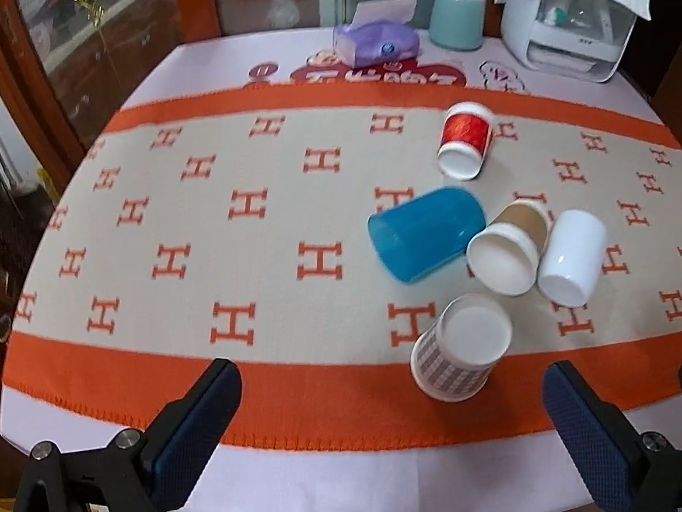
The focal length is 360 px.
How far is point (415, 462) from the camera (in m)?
0.263
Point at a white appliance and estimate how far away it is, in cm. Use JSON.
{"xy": [570, 11], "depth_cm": 50.3}
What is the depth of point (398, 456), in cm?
26.5
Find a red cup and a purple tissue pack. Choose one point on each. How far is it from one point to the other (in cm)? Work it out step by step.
Red cup: pixel (465, 139), depth: about 39.0 cm
Purple tissue pack: pixel (377, 41), depth: about 53.9 cm
Gap in the image plane: about 26.5 cm
Depth gap = 53.9 - 39.0 = 14.9 cm
Straight-line distance = sqrt(gap in the image plane^2 + depth gap^2) = sqrt(26.5^2 + 14.9^2) = 30.4 cm
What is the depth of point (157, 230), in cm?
36.6
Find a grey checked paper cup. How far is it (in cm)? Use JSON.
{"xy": [460, 349], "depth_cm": 23.3}
